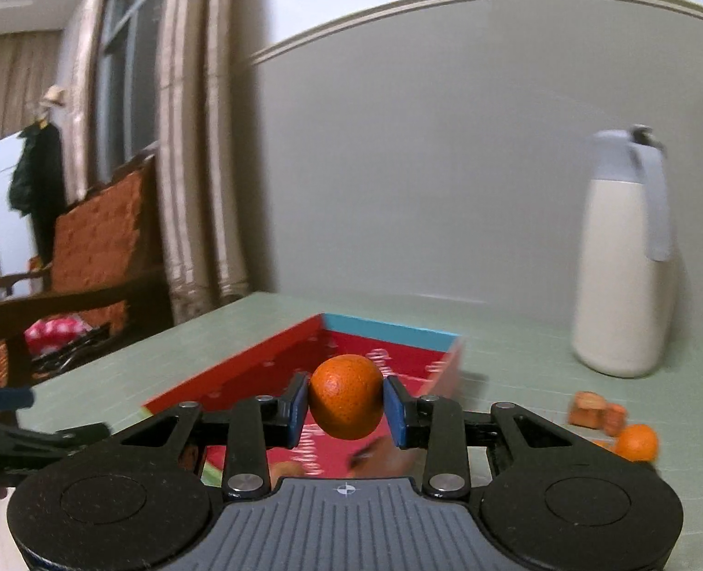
- If I'm looking through this camera, how far away is the white jug seen at (623, 268)? Tell me briefly.
- Around 266 mm.
- Which is closer to the camera if you compare the surface at (235, 186) and the surface at (478, 335)? Tell me briefly.
- The surface at (478, 335), it seems.
- Range to the table seen at (508, 351)? Answer in a sentence.
- The depth is 395 mm.
- I want to know how far the table seen at (508, 351) is from the open box seen at (384, 329). Tell me briefly.
- Best guess: 173 mm.
- What's the z-distance of the surface at (304, 308) from the camera? Answer in a sentence.
- The camera is 596 mm from the surface at (304, 308).
- Kindly provide the distance between the surface at (344, 308) and the white jug seen at (623, 268). Answer in a sentence.
- I get 445 mm.
